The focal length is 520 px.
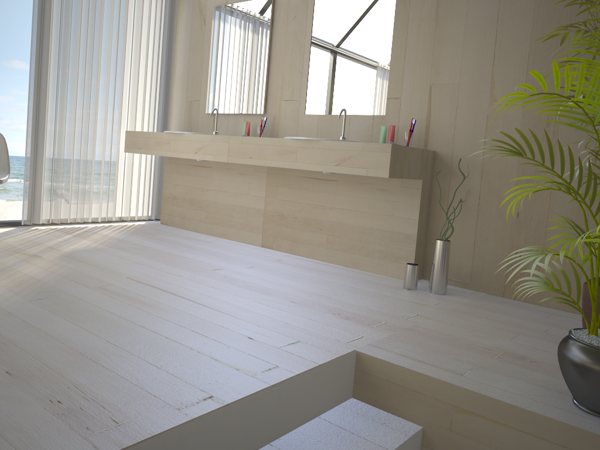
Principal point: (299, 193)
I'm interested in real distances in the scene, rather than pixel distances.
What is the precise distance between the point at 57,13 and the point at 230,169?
1.66m

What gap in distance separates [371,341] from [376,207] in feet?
4.40

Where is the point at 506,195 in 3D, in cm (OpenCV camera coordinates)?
(112, 1, 282)

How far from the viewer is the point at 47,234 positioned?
11.7 feet

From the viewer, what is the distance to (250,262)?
321 centimetres

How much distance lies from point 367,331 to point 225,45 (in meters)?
2.88

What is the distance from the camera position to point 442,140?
3052 mm

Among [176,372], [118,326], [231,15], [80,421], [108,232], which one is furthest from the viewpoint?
[231,15]

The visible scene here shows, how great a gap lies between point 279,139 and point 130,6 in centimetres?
200

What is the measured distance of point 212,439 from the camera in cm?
131

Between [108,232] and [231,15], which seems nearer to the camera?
[108,232]

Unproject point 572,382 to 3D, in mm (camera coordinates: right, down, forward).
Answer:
(772, 536, 1471)

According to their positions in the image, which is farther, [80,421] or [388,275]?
[388,275]

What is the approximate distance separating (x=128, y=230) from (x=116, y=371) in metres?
2.67

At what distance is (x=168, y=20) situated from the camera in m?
4.49

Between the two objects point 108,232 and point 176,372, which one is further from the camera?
point 108,232

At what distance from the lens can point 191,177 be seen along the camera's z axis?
4264 millimetres

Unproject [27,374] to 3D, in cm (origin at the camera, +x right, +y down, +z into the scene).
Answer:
(-75, 50, 143)

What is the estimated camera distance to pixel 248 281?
2703 mm

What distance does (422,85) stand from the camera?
3133 mm

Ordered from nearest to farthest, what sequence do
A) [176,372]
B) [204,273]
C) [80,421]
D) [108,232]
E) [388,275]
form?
[80,421] → [176,372] → [204,273] → [388,275] → [108,232]

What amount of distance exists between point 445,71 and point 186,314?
2023 millimetres

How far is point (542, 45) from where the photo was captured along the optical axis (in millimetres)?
2711
